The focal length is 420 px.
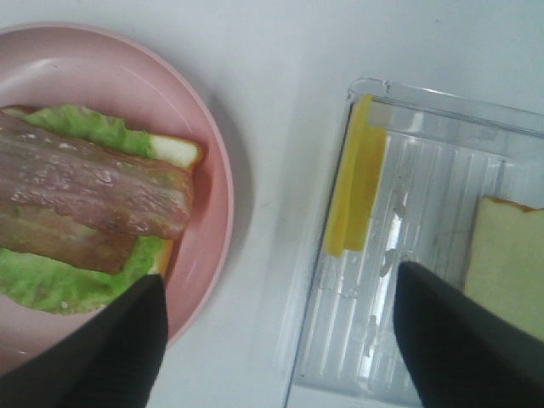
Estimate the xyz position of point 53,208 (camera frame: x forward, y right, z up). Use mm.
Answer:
(240, -122, -11)

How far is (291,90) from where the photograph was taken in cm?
27.7

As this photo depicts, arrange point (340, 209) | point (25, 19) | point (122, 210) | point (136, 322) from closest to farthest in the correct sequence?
point (136, 322)
point (340, 209)
point (122, 210)
point (25, 19)

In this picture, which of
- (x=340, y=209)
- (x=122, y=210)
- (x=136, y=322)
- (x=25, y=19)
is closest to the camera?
(x=136, y=322)

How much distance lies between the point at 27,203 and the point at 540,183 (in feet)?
1.038

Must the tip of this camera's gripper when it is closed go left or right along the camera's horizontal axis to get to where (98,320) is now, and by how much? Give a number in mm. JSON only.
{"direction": "left", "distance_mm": 37}

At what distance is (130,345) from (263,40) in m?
0.226

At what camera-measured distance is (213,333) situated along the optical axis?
0.274 metres

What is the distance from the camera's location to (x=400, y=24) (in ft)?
0.921

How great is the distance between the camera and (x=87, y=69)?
264 millimetres

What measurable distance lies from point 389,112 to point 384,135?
3.5 cm

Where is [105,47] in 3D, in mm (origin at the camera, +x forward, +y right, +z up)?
(251, -97, 83)

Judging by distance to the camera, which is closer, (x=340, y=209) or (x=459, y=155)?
(x=340, y=209)

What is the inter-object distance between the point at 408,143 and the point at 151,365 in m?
0.223

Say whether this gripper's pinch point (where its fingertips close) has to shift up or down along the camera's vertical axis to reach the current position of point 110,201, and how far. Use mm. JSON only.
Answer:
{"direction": "up", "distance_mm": 24}

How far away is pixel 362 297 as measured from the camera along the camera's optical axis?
0.910 ft

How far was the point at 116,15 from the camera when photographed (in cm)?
27.4

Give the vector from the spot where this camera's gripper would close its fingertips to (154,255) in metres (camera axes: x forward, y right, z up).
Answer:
(0.124, -0.068, -0.007)

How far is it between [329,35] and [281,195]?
10.9cm

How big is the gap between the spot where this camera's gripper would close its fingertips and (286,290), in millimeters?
160

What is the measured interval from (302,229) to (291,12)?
0.464 feet

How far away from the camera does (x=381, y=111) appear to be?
0.243 meters

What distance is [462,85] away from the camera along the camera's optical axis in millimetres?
282

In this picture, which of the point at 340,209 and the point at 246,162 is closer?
the point at 340,209

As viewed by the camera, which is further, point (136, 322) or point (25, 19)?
point (25, 19)

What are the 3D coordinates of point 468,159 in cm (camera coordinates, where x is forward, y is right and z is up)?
(28.2, 13.0, 1.9)

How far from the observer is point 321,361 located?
0.905 feet
